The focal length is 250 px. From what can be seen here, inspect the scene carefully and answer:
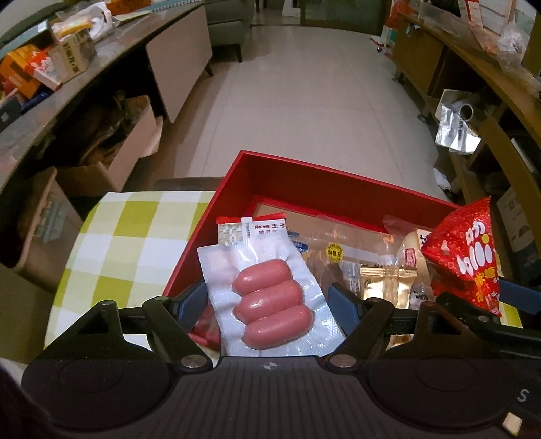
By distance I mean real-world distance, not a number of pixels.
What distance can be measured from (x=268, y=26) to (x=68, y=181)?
6.251 feet

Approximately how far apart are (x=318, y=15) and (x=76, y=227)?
7.243 ft

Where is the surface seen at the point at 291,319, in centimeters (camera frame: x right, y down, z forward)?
(1.2, 4.8, 12.6)

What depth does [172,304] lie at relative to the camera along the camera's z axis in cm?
10.1

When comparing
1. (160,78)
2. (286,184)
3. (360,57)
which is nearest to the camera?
(286,184)

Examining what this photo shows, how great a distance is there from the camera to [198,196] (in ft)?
0.981

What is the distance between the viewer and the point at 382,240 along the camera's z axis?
0.702 ft

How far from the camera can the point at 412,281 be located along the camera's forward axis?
179 mm

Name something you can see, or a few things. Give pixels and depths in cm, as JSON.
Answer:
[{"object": "yellow sticker", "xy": [335, 250], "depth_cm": 20.5}, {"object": "Trolli bag", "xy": [467, 257], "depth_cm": 12.1}, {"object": "red box", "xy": [338, 189], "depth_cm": 24.1}]

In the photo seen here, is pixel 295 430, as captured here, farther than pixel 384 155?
No

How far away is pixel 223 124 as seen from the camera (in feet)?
2.574

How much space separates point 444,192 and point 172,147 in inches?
33.58

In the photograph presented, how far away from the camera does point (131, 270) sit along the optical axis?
0.814 ft

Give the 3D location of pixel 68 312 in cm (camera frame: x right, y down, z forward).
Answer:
(-24.0, 10.1, 21.9)

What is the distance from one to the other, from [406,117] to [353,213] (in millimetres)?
823

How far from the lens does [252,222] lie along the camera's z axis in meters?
0.208

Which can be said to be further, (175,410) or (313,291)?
(313,291)

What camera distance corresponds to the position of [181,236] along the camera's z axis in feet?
0.882
